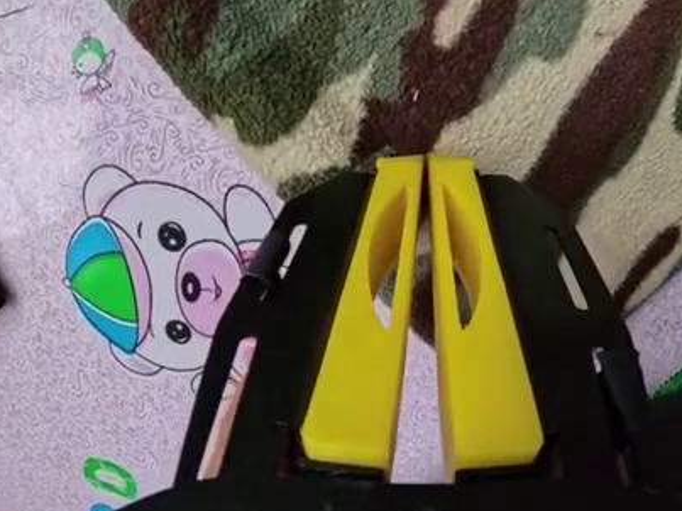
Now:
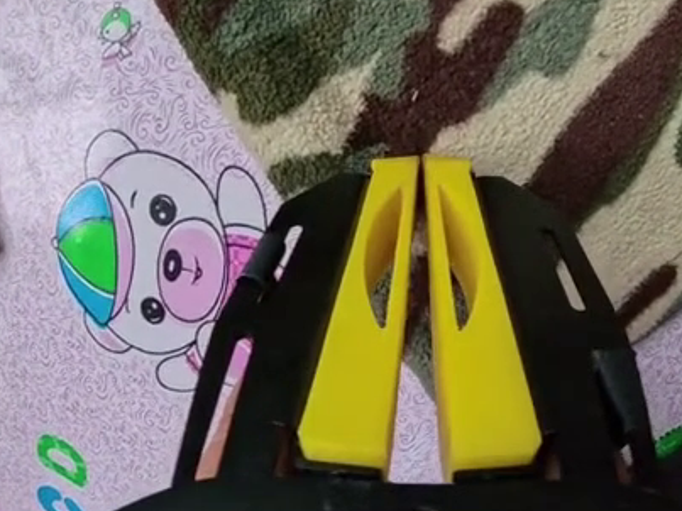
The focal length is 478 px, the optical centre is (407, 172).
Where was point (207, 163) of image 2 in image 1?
[210, 185]
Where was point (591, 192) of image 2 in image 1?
[595, 168]
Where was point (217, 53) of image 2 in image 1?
[205, 78]
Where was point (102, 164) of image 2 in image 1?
[101, 201]
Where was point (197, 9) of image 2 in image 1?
[176, 35]
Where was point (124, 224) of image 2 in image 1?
[134, 255]
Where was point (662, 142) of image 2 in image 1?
[661, 112]
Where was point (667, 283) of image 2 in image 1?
[671, 244]
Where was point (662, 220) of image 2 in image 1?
[664, 186]
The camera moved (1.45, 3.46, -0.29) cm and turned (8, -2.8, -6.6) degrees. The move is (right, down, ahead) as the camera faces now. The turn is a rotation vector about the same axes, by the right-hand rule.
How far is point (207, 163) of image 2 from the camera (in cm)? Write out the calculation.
In image 1: (210, 185)
Lens distortion: too large to triangulate
Depth by eye ≈ 24.7 cm
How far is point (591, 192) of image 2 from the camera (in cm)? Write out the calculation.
In image 1: (595, 168)
Lens distortion: too large to triangulate
Depth by eye ≈ 24.6 cm
